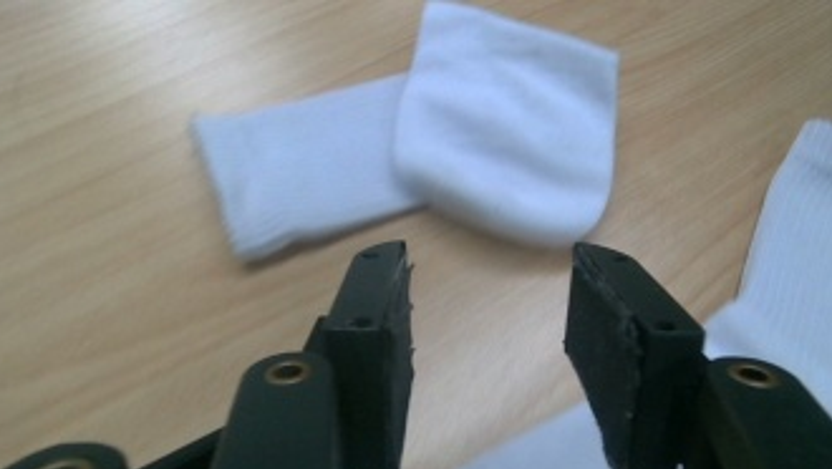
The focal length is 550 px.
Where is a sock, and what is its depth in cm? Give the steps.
Position in the image: (306, 182)
Opposite edges: (218, 190), (393, 153)
Apparent size = √((393 - 218)² + (190 - 153)²) = 179 px
True size ≈ 6.6 cm
Depth = focal length · true size / apparent size = 550 · 6.6 / 179 = 20.3 cm
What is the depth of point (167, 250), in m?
0.193
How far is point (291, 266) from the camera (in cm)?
19.2
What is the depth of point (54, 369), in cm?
16.9
